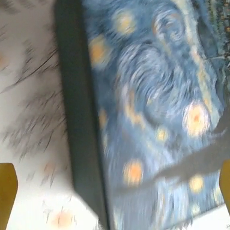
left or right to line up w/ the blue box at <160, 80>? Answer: I'd say right.
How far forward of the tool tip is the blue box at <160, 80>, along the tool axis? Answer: 0.061 m or so.
